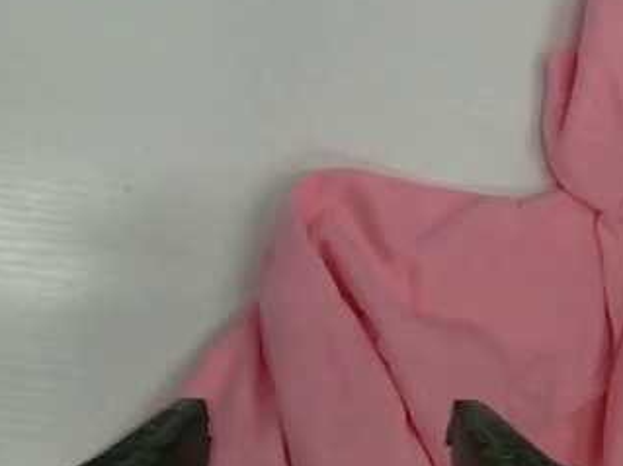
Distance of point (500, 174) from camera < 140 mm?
no
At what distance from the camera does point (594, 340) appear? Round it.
34 cm
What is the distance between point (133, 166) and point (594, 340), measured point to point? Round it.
22 cm
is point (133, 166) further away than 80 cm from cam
no
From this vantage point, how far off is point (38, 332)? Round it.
30 cm
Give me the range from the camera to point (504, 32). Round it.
34 cm
